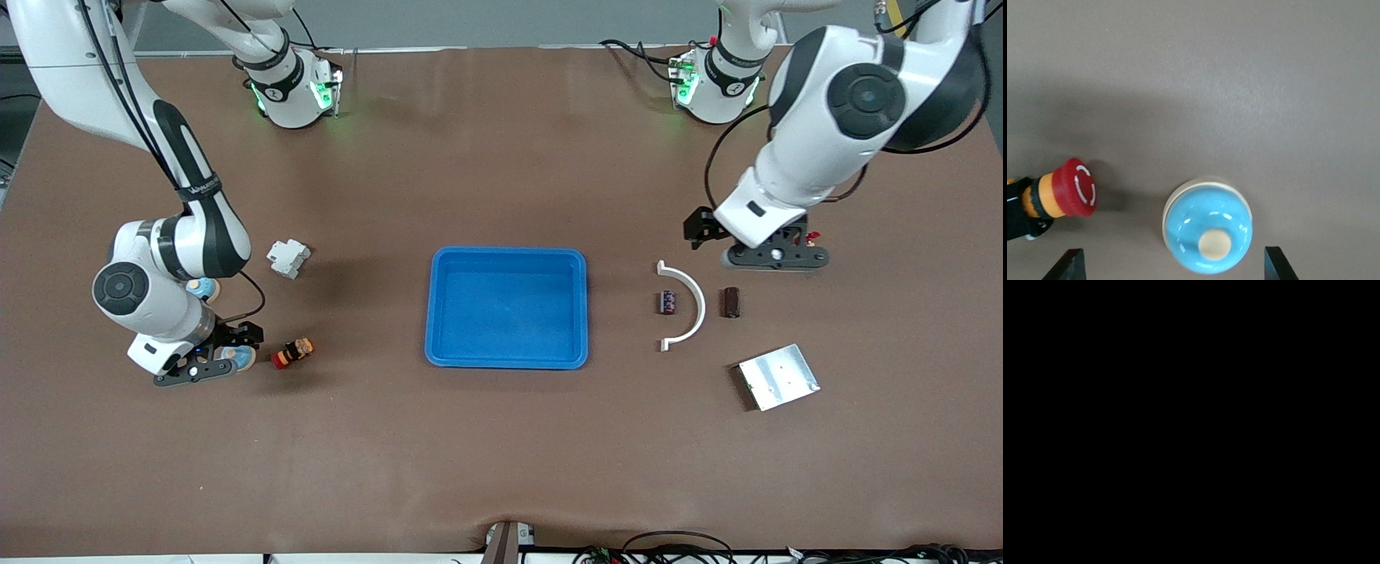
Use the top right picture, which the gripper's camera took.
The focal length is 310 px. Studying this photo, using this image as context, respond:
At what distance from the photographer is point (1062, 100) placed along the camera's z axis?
8.08 inches

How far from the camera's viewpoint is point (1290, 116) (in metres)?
0.22

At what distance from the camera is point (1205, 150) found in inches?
8.58

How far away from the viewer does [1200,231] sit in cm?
18.8

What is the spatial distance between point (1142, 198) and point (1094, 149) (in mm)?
48

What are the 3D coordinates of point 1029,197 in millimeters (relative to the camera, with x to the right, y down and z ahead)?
(-100, 35, 185)

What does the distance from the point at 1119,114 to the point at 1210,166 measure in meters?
0.07

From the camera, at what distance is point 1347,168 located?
228 mm

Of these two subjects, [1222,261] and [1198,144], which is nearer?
[1222,261]

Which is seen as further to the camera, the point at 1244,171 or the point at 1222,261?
the point at 1244,171

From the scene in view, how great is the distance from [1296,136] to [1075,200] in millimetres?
155

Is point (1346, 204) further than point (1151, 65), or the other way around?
point (1346, 204)

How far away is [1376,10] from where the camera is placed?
216 mm

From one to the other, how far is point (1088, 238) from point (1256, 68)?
0.555ft

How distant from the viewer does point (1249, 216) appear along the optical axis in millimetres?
211

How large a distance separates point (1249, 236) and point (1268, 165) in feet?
0.17

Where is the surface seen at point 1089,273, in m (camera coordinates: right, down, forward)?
(-0.076, 0.097, 0.221)

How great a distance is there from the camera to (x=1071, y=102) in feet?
0.68

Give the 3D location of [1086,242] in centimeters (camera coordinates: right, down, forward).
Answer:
(-7.6, 7.4, 21.8)

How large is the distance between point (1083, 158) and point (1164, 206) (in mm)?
65

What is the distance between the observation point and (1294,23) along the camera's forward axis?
212 mm
